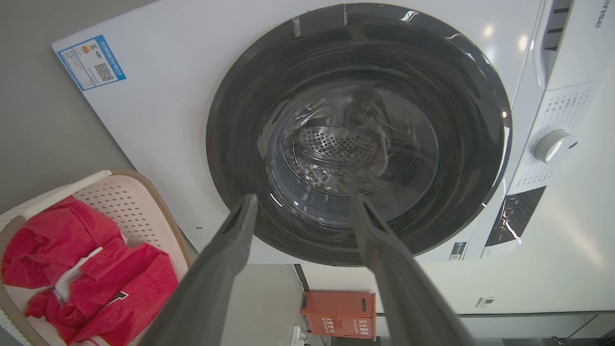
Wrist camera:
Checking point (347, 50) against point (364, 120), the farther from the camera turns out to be point (364, 120).
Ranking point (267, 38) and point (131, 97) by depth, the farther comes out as point (131, 97).
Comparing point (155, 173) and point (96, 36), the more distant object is point (155, 173).
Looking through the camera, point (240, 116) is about 0.36 metres away.
